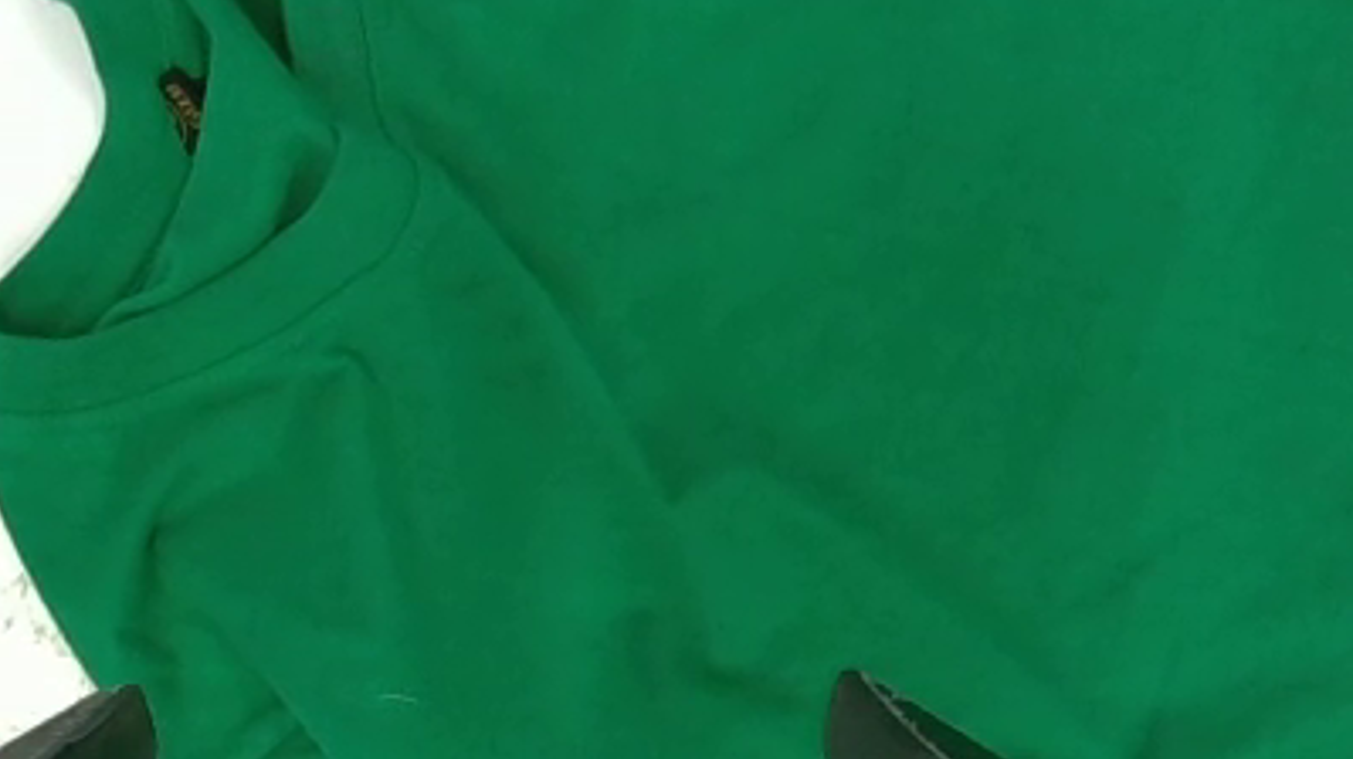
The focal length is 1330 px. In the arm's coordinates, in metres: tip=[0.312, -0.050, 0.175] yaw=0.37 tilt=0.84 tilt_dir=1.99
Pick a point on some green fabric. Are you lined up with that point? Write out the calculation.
Green fabric: pixel (920, 211)
Going straight down, the gripper lands at: (535, 611)
Error right in the picture ≈ 0.086 m
Error up in the picture ≈ 0.088 m
Picture right, in the arm's axes = (cos(yaw), sin(yaw)) = (cos(0.37), sin(0.37)) = (0.932, 0.362)
Picture up, in the arm's axes = (-sin(yaw), cos(yaw)) = (-0.362, 0.932)
Move = error right * picture right + error up * picture up = 0.086 * (0.932, 0.362) + 0.088 * (-0.362, 0.932) = (0.048, 0.113) m
Target = tip + move = (0.312, -0.050) + (0.048, 0.113) = (0.360, 0.063) m
Length of the move = sqrt(0.048^2 + 0.113^2) = 0.123 m
Lined up (within 0.02 m)? 0.123 >= 0.02, so no
